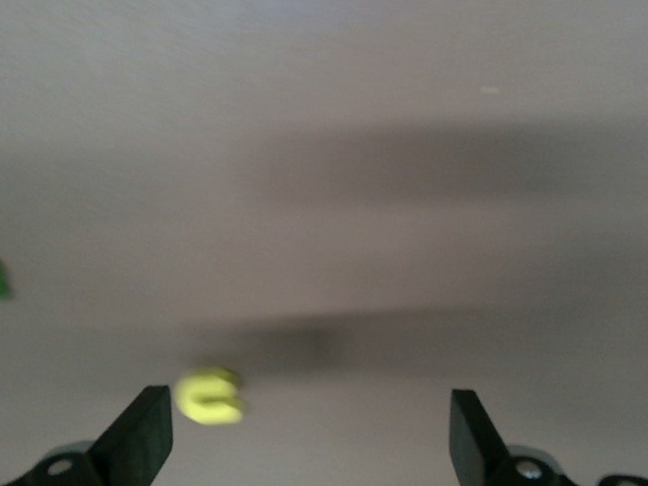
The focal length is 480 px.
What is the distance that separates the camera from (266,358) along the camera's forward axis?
0.22 metres

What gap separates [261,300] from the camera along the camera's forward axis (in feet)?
0.69

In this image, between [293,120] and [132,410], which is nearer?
[132,410]

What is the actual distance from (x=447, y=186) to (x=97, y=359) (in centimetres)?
17.5

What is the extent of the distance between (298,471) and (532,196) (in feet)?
0.57

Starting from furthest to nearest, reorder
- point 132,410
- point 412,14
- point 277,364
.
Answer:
point 277,364 → point 412,14 → point 132,410

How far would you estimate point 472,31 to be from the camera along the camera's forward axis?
0.17 metres

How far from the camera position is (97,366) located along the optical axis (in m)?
0.22

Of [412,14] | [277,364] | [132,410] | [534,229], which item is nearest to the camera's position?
[132,410]

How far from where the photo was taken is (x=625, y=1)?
165 millimetres

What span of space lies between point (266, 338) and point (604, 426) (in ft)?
0.55

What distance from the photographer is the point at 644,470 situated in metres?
0.23

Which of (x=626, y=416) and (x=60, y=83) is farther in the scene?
(x=626, y=416)

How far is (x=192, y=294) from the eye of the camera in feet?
0.69

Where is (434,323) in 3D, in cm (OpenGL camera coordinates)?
(4.9, -3.6, -21.0)

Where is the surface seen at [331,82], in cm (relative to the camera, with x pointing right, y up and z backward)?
(0.3, 6.1, -17.9)

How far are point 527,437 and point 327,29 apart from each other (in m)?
0.21

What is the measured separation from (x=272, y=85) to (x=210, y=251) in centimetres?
7.4

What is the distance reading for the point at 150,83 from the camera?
0.18 m

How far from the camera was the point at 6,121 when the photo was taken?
7.46 inches

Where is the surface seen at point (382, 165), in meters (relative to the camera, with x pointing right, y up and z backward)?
(0.024, 0.031, -0.188)

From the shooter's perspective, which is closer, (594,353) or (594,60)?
(594,60)

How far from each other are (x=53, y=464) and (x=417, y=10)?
0.576 ft
